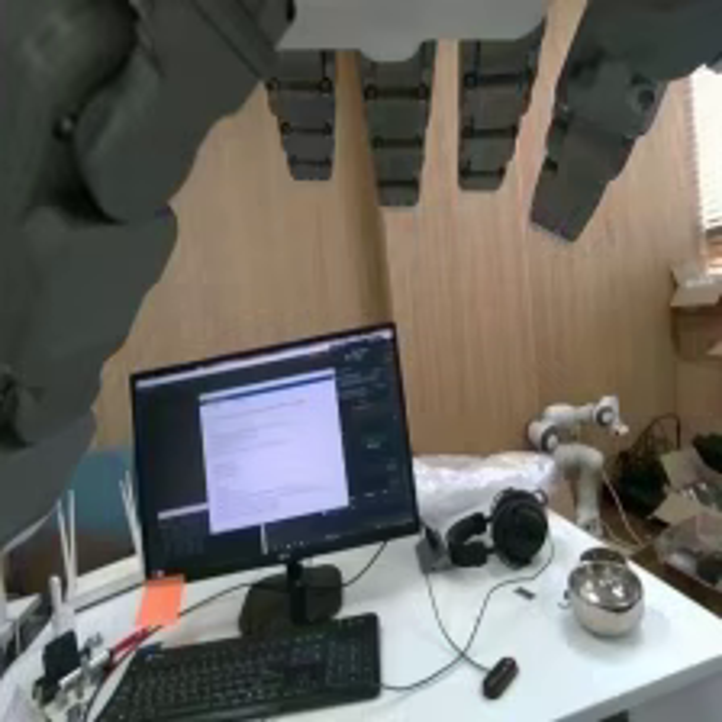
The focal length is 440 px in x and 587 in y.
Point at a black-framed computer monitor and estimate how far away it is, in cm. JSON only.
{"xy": [288, 456], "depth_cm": 88.9}
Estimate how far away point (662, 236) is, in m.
3.017
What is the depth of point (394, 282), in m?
2.526
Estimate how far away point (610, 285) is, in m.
2.950
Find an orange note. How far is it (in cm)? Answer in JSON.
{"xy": [162, 597], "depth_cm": 83.2}
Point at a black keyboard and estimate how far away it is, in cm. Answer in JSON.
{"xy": [333, 662], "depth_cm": 70.6}
